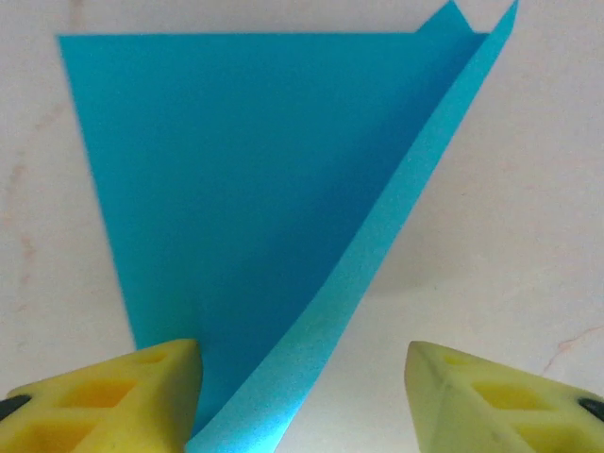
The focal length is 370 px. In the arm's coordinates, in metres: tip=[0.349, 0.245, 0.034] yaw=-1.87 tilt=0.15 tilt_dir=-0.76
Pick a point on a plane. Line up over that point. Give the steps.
Plane: pixel (254, 179)
Going straight down, the gripper lands at: (302, 327)
Offset right in the image ~ -0.012 m
Offset up in the image ~ 0.042 m
Image right, in the arm's axes = (cos(yaw), sin(yaw)) = (cos(-1.87), sin(-1.87)) = (-0.295, -0.956)
Image up, in the arm's axes = (-sin(yaw), cos(yaw)) = (0.956, -0.295)
Move = offset right * image right + offset up * image up = -0.012 * (-0.295, -0.956) + 0.042 * (0.956, -0.295) = (0.044, -0.001) m
Target = tip + move = (0.349, 0.245) + (0.044, -0.001) = (0.393, 0.244) m
Distance to move = sqrt(0.044**2 + (-0.001)**2) = 0.044 m
Lined up to begin with (within 0.02 m)? 0.044 >= 0.02, so no
